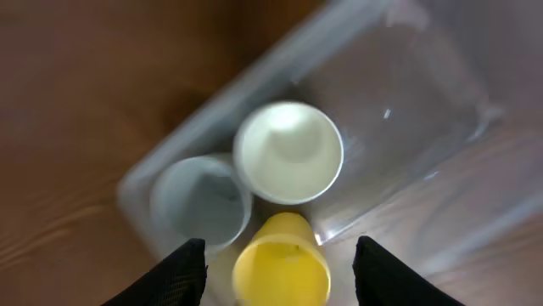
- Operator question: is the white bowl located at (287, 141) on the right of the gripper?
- yep
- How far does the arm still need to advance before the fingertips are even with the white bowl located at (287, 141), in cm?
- 11.4 cm along the approach axis.
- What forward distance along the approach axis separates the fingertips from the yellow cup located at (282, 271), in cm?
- Approximately 10.3 cm.
